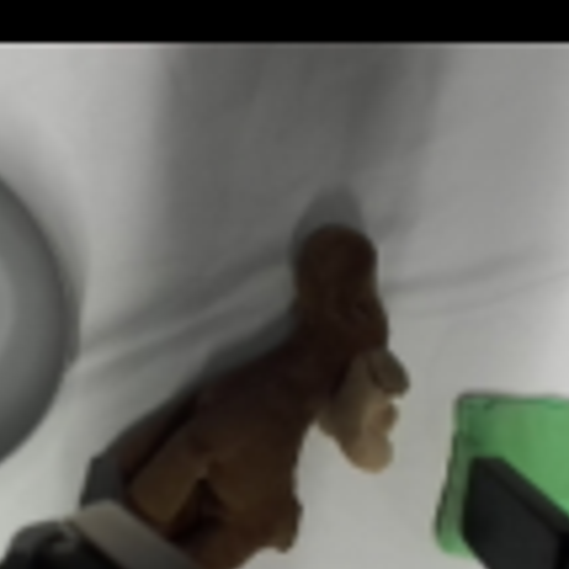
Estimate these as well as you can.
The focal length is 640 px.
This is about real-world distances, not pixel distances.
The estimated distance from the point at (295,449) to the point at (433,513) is 114 mm.
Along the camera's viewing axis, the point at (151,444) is 338 mm out.
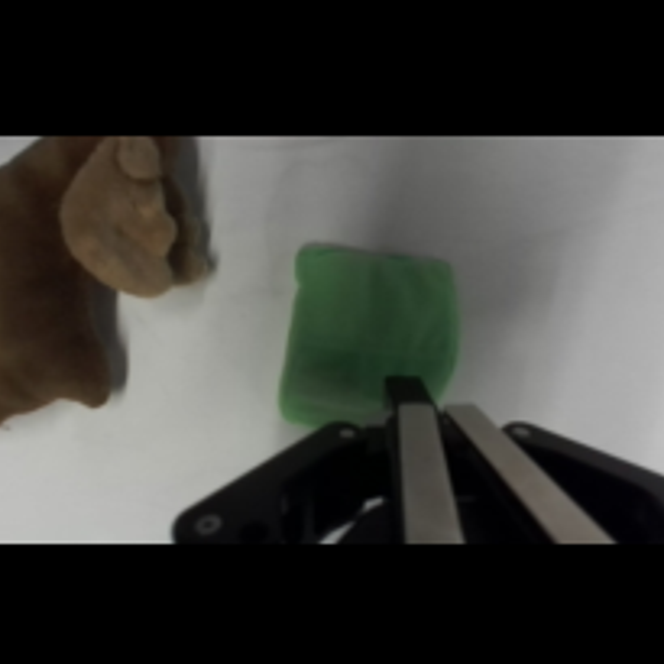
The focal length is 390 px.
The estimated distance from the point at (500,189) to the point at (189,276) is 161 mm.
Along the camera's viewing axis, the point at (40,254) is 157 mm out.
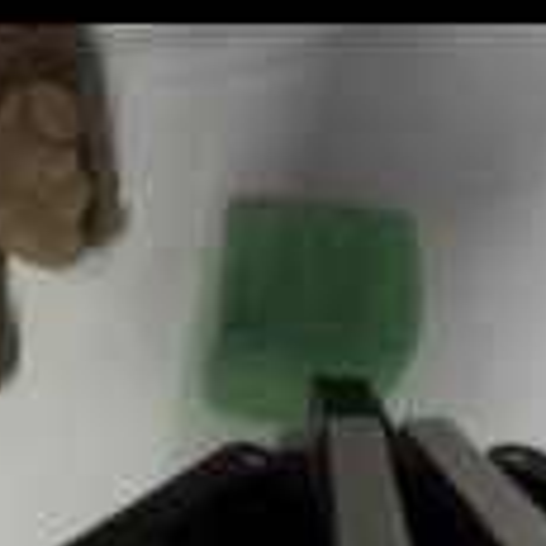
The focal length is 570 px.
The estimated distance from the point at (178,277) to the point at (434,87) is 133 mm.
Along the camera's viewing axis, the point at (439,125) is 253 mm out.
